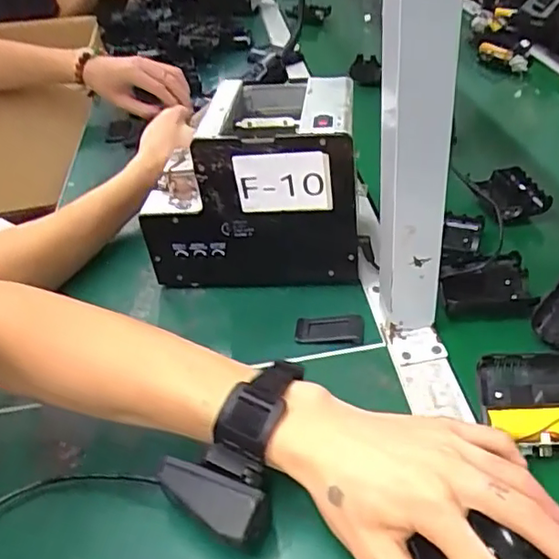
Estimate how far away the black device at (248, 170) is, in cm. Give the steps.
Edges: (138, 215), (355, 215)
Real size ≈ 19.8 cm
Size in the image = 355 - 138 = 217 px
Focal length ≈ 590 px
Distance from the camera = focal length * real size / size in the image = 590 * 19.8 / 217 = 53.8 cm
